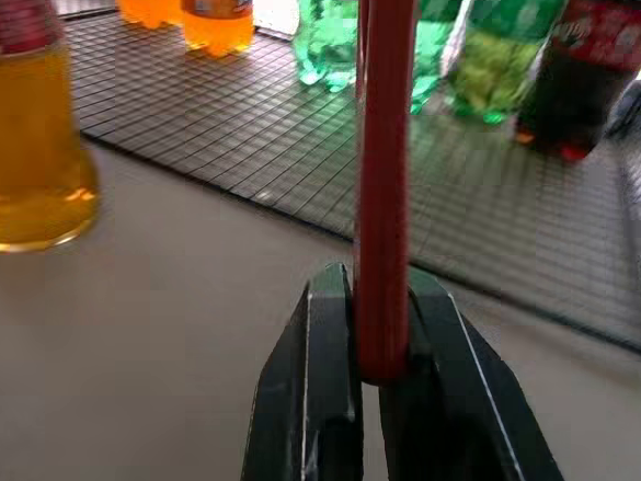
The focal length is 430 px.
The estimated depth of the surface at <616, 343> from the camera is 17.4 centimeters.
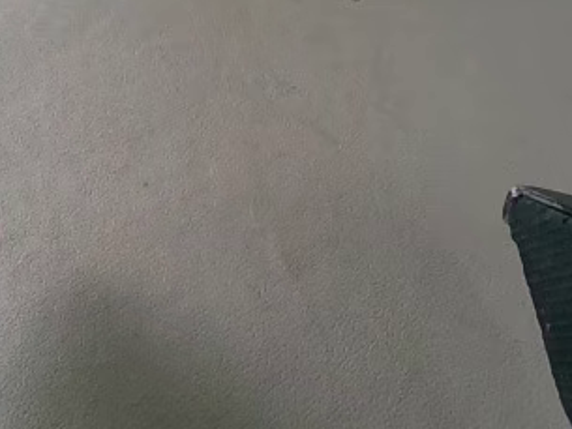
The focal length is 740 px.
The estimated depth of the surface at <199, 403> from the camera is 11.0 centimeters.
